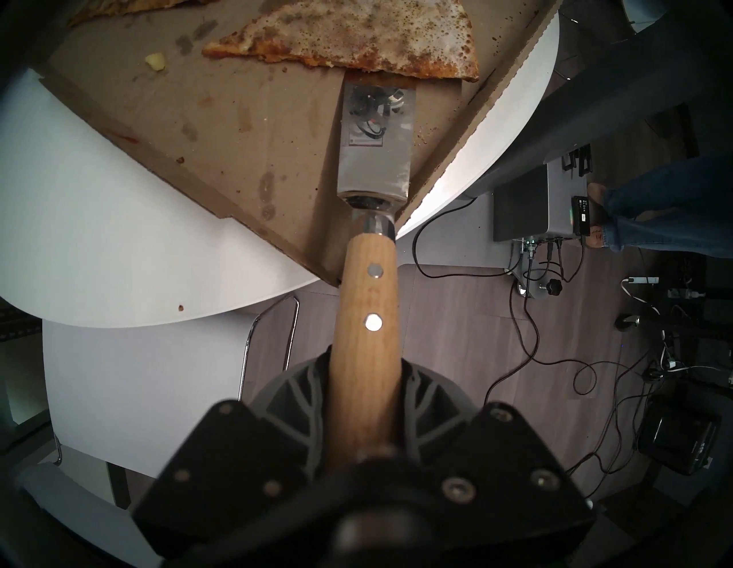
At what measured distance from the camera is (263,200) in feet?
0.634

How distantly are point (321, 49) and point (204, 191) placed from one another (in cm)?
13.7

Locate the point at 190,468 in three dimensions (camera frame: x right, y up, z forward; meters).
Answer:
(-0.039, -0.042, 0.055)

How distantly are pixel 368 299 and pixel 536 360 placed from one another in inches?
48.05

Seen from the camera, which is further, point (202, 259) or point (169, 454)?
point (169, 454)

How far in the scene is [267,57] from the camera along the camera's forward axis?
0.608ft

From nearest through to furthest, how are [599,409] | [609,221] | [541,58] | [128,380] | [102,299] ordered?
1. [102,299]
2. [541,58]
3. [128,380]
4. [609,221]
5. [599,409]

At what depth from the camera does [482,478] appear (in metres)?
0.054

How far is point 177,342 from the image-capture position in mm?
447

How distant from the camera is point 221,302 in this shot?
194 mm

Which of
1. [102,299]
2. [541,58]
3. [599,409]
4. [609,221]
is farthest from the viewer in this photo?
[599,409]

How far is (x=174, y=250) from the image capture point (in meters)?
0.188

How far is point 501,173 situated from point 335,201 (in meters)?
0.637

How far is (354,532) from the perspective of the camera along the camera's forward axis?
44 millimetres

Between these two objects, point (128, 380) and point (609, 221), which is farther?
point (609, 221)

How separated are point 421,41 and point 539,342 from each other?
1.189 metres

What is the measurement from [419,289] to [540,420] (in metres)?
0.807

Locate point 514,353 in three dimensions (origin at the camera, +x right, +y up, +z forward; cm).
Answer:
(59.1, -28.2, 105.5)

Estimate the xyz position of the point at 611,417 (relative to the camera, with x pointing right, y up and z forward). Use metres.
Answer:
(1.243, -0.683, 1.155)

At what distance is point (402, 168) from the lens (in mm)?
155

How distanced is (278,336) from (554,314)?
108.4 centimetres

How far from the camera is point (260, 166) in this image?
0.631 feet

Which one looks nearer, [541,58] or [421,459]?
[421,459]
